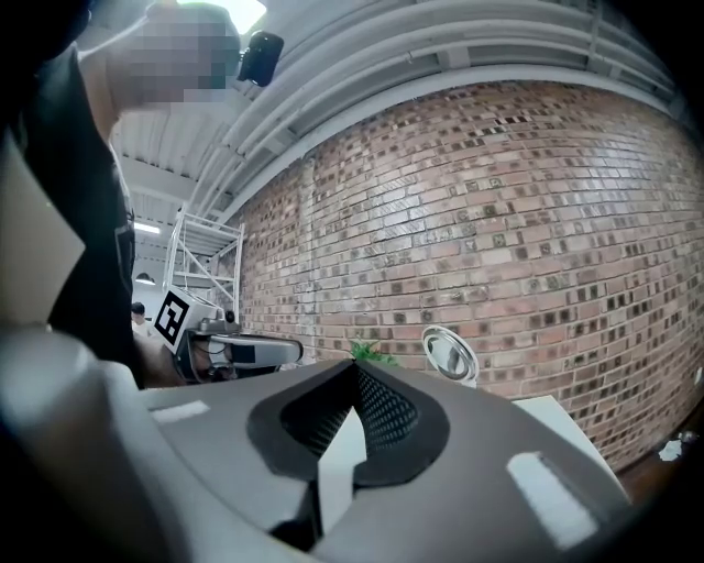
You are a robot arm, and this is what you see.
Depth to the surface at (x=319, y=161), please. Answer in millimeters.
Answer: 1033 millimeters
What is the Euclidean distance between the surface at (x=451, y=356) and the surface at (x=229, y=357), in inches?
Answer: 14.4 inches
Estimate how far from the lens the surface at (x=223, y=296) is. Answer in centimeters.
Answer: 171.1 centimeters
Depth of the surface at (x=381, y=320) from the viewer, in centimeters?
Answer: 68.2 centimeters
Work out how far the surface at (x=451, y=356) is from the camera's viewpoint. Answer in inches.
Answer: 11.2 inches
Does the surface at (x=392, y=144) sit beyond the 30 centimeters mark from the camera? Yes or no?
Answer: Yes
